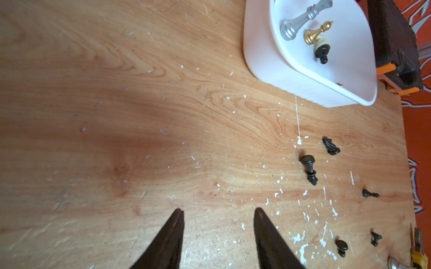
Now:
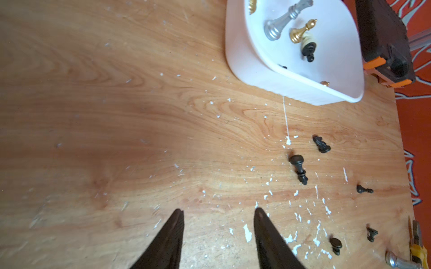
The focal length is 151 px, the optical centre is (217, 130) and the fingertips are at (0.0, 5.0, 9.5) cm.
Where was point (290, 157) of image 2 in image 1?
[301, 156]
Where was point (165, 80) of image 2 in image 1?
[185, 73]
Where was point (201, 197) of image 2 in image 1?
[215, 190]
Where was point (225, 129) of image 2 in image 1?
[240, 125]
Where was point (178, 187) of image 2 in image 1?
[194, 179]
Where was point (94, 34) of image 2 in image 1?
[120, 22]
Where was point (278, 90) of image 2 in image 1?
[292, 89]
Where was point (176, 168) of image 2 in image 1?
[193, 161]
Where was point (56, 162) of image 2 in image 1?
[80, 147]
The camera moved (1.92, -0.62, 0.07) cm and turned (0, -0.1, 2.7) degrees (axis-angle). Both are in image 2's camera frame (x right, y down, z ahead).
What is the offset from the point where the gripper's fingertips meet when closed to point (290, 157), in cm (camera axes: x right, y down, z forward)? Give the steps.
Same point in image 1: (301, 156)
Lens distortion: small, but non-square pixels can throw off triangulation
Depth: about 24.1 cm
Right of the camera: about 11.6 cm
Down from the camera: about 4.1 cm
From the fingertips = (right, down, depth) - fingertips = (11.6, 4.1, 24.1) - (0.0, 5.0, 9.5) = (11.6, -0.9, 14.6) cm
Would the fingertips close on that exact spot? no
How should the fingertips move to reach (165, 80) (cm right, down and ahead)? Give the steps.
Same point in image 1: (185, 73)
Lens distortion: small
With the camera's turn undone = (185, 73) rotated by (0, 0.1, -2.7) degrees = (183, 75)
Parallax in x = 183 - 165 = 18 px
Pixels from centre = 183 - 217 = -34 px
Depth = (focal length * move right - pixels from centre * move ahead) / parallax = (151 * 1.92 - (-34) * 0.07) / 18 = (289.92 - (-2.38)) / 18 = 292.3 / 18 = 16.2 cm
Right of the camera: about -5.6 cm
Down from the camera: about -5.0 cm
From the fingertips = (right, down, depth) - fingertips = (-5.6, -5.0, 16.2) - (0.0, 5.0, 9.5) = (-5.6, -10.0, 6.7) cm
Would the fingertips close on that exact spot? no
